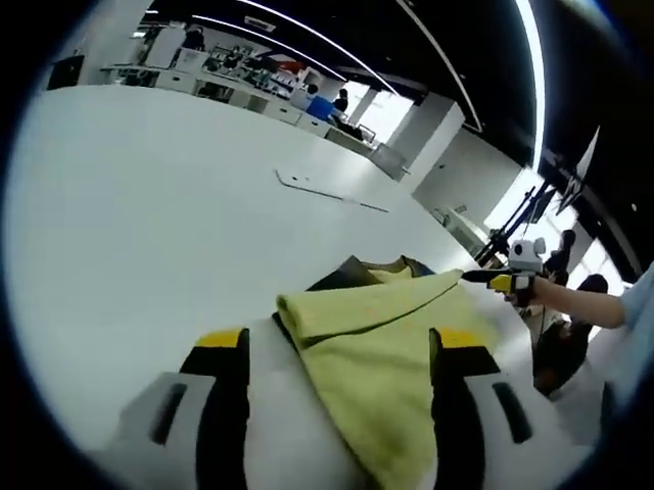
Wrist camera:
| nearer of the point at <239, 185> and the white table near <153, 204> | The white table near <153, 204> |
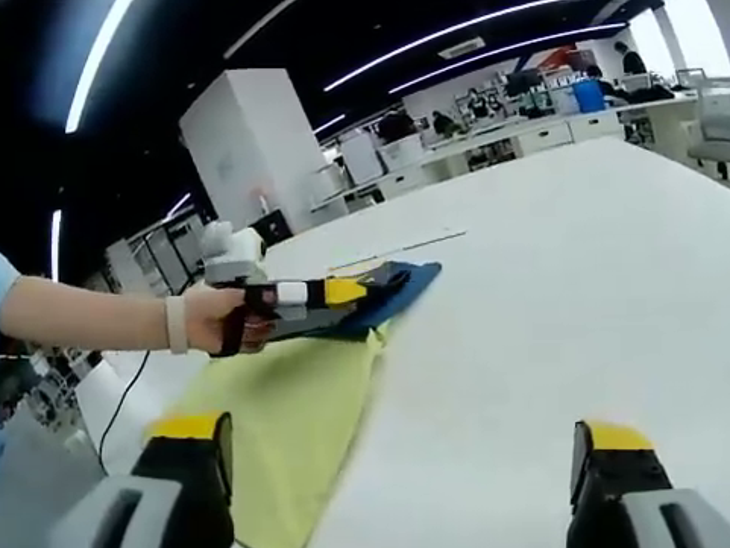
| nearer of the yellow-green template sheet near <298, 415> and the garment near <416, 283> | The yellow-green template sheet |
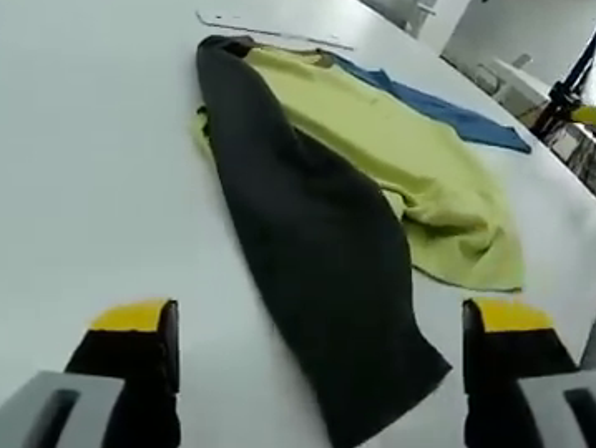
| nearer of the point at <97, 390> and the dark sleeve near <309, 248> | The point at <97, 390> |
